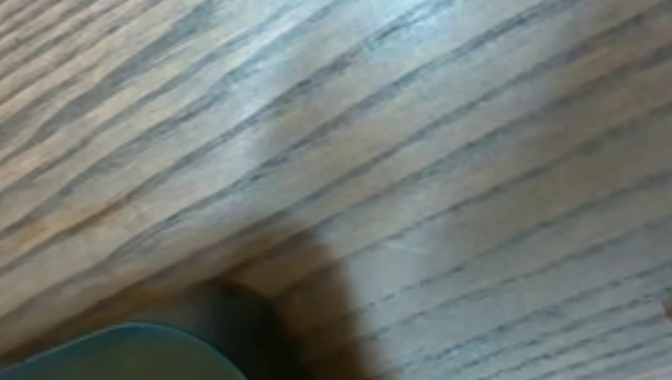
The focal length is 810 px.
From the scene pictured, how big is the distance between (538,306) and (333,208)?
0.051 metres

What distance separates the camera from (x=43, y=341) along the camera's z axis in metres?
0.219

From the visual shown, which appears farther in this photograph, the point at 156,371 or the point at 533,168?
the point at 156,371

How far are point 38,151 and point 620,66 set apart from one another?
0.139 meters

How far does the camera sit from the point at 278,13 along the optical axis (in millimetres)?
183

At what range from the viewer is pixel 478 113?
0.591 ft

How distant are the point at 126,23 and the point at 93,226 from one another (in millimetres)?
53

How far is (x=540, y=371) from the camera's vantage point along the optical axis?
0.192 m

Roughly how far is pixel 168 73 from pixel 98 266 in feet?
0.182

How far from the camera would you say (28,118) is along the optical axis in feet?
0.664

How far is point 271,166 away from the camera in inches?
7.58

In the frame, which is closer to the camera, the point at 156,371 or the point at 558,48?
the point at 558,48

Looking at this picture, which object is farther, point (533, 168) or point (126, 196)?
point (126, 196)

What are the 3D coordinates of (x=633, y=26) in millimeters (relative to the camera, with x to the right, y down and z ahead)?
(59, -32, 170)

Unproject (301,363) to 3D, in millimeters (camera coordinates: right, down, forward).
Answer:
(-9, 44, 203)

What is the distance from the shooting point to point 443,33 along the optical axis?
0.177 metres

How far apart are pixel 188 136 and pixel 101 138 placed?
0.024 m

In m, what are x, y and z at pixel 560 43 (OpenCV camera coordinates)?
(0.045, -0.030, 0.173)

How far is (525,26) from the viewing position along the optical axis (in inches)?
6.84

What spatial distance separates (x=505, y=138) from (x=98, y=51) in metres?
0.098

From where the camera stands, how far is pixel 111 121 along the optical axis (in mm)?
198
